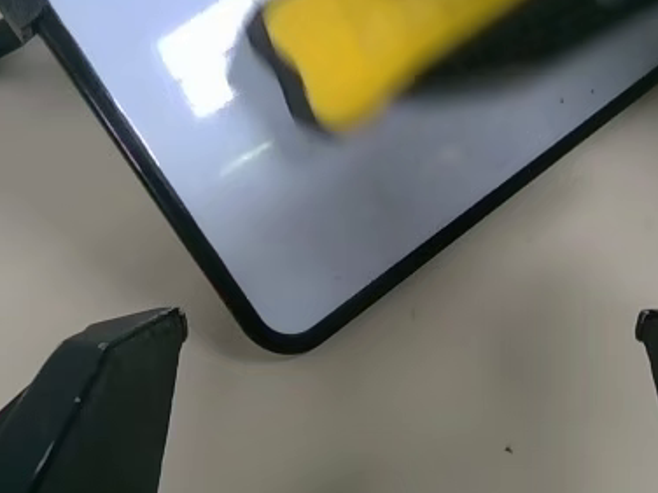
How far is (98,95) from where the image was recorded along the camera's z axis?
13.7 cm

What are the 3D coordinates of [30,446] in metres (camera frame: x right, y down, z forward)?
(-0.027, 0.019, 0.064)

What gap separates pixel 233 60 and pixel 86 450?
0.312ft

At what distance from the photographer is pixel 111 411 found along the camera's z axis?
7.4 cm

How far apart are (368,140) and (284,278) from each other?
0.035 meters

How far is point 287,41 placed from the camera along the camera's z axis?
14.1cm

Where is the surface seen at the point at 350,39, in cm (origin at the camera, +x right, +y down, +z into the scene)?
(0.5, -4.3, 14.4)

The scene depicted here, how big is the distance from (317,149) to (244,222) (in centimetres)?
2.2

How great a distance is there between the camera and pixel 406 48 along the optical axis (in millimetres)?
147

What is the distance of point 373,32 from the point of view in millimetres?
145

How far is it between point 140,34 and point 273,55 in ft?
0.086

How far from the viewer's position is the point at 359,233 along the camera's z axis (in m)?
0.149

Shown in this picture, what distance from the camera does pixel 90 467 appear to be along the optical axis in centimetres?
6.9

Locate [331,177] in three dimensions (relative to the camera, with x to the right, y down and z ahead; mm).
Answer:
(1, -15, 148)

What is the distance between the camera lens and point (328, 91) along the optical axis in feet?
0.468

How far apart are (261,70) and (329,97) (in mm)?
15

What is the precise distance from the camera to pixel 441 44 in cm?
15.0
